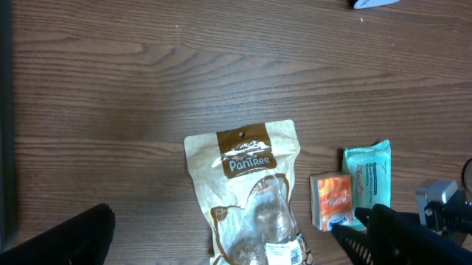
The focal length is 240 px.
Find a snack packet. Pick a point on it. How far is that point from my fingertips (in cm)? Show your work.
Where the fingertips would meet: pixel (234, 217), depth ≈ 9.5 cm
Snack packet: pixel (240, 158), depth ≈ 30.8 cm
Ahead = object depth − fingertip depth = 30.8 − 9.5 = 21.3 cm
Right of the fingertips ≈ 0.5 cm
Down from the fingertips ≈ -0.1 cm
Total distance = √(ahead² + right² + down²) = √(21.3² + 0.5² + (-0.1)²) = 21.3 cm
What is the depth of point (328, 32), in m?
0.348
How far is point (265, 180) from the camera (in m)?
0.312
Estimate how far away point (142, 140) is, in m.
0.305
